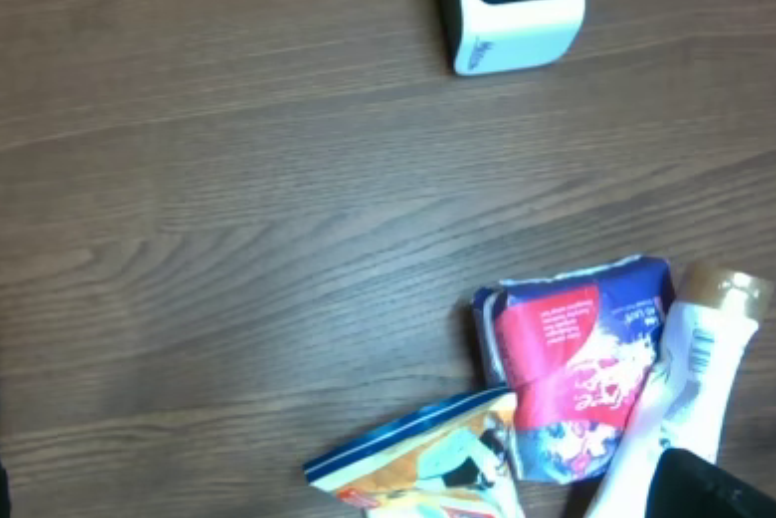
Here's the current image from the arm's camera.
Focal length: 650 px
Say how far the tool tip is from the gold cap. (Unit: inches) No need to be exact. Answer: Close to 15 in.
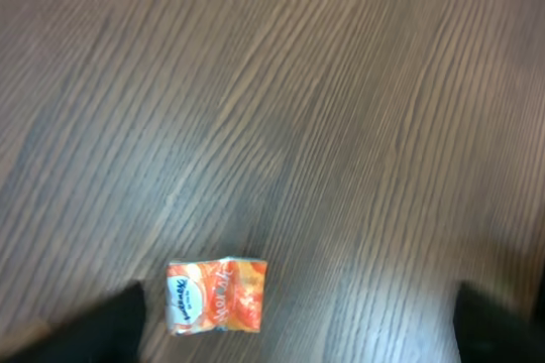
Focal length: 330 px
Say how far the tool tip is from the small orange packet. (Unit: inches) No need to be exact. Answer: Close to 6 in.
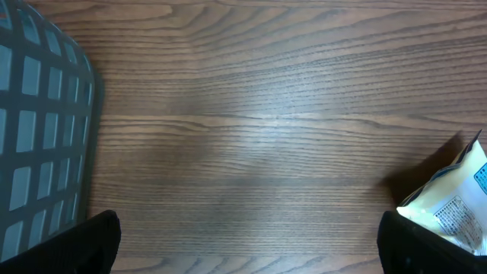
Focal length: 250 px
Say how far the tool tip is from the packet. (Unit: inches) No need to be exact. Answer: Close to 9 in.
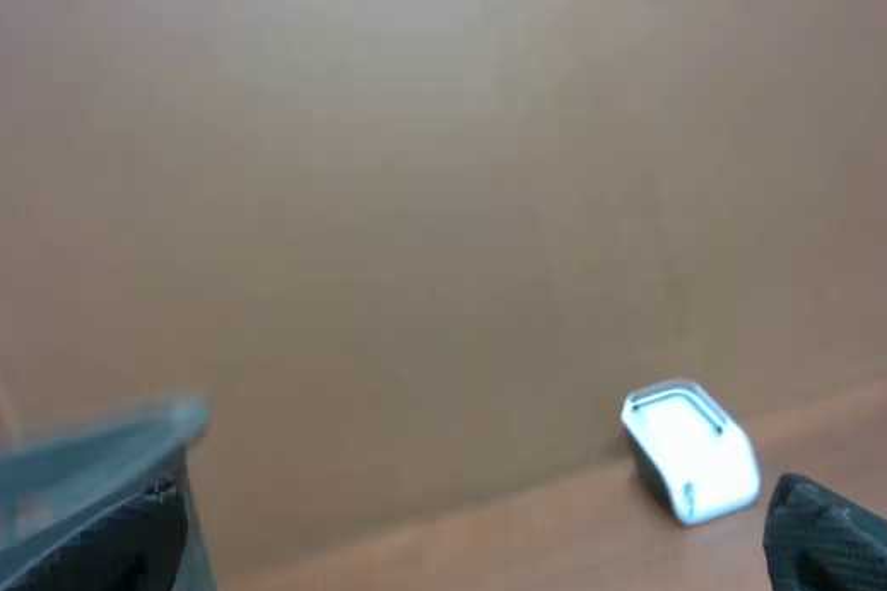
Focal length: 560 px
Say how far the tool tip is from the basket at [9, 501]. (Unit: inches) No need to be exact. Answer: Close to 16 in.
